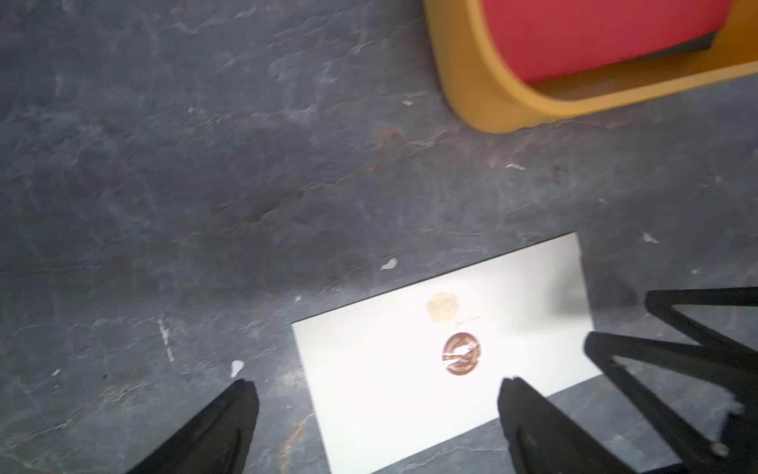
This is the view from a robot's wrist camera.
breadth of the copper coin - 2.9 centimetres.
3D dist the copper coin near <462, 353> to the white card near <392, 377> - 5.4 centimetres.
